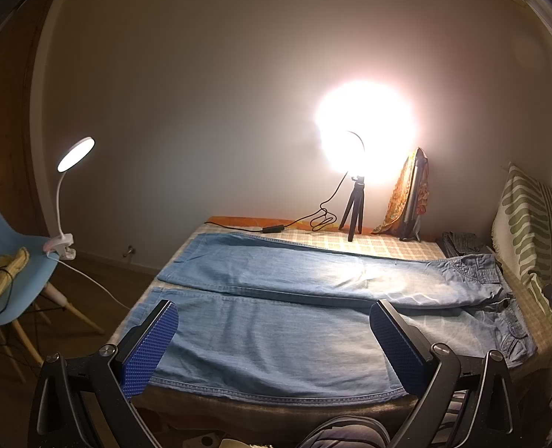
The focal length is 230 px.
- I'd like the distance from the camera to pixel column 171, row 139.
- ~28.8 inches.
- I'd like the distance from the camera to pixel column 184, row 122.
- ~27.5 inches.
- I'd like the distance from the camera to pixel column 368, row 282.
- ~19.3 inches.
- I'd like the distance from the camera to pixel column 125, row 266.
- ~42.3 inches.
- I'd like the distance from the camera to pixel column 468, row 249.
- ~23.4 inches.
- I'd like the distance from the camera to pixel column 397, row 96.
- ~21.6 inches.
